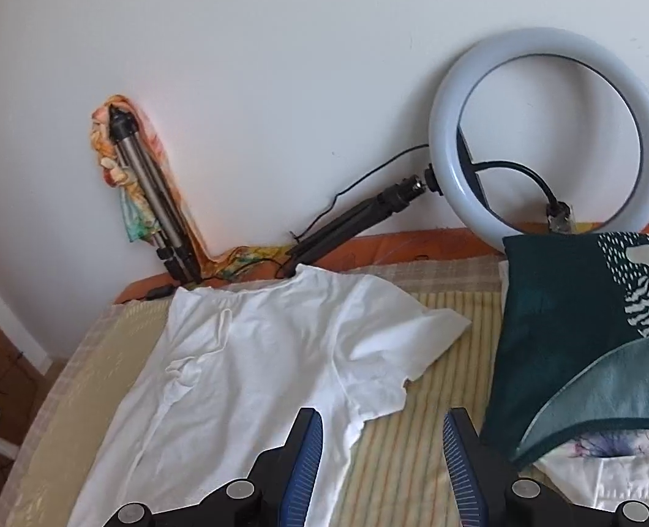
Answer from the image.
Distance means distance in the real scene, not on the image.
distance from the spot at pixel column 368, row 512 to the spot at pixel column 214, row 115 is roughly 19.1 inches
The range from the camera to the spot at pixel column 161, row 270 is 28.7 inches.
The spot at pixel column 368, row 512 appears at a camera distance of 8.5 inches.
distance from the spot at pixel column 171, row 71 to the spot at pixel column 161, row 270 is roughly 16.4 inches
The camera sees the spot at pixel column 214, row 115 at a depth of 18.5 inches.
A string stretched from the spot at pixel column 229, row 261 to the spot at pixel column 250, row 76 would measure 11.4 inches.
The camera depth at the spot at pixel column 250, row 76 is 16.5 inches.
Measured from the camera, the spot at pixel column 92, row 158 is 22.9 inches away.
